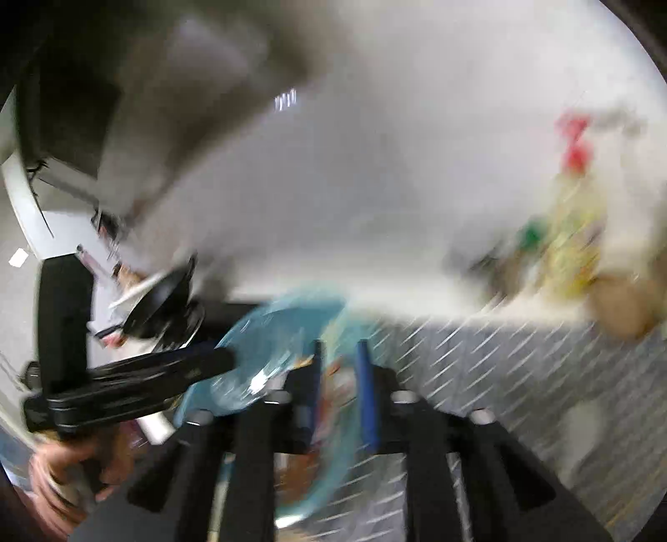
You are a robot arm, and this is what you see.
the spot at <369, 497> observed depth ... 22 cm
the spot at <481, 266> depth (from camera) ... 32 cm
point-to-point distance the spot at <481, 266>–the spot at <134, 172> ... 82 cm
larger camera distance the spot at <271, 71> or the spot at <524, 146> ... The spot at <271, 71>
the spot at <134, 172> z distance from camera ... 47 cm
